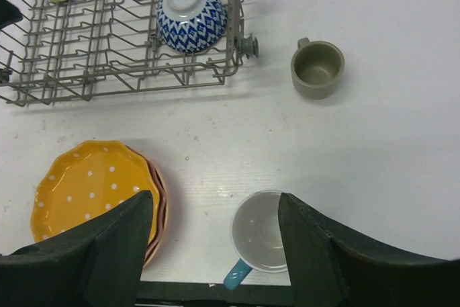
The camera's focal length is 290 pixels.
[request] If the gripper pushed the blue mug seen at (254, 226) sideways away from itself, which way would the blue mug slide, left or right, from the camera's view? Return JSON.
[reply] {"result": "right"}
[request] Which side, right or left, should the arm veer to deliberately nudge the orange dotted plate seen at (98, 174)? Return JSON.
[reply] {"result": "left"}
[request] From the camera's view, which side of the gripper, right or left, is opposite the side the blue mug is on? Return JSON.
[reply] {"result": "left"}
[request] Compared with the spot now at the image centre, does the orange dotted plate seen at (98, 174) slip out of the picture earlier or later when the camera turns right? Return JSON.
[reply] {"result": "earlier"}
